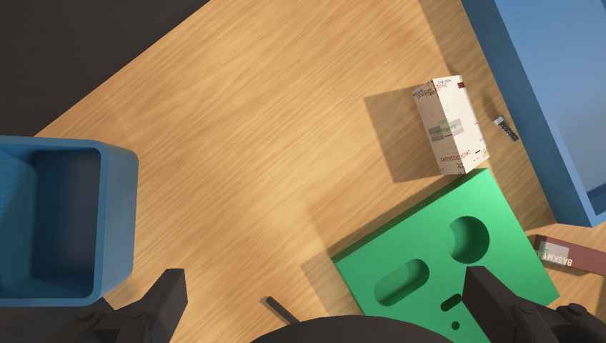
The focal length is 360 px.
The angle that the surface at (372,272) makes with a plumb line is 90°.
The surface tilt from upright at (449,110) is 52°.
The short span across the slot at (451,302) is 0.007 m.
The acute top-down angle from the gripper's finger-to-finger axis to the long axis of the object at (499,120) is 47°.
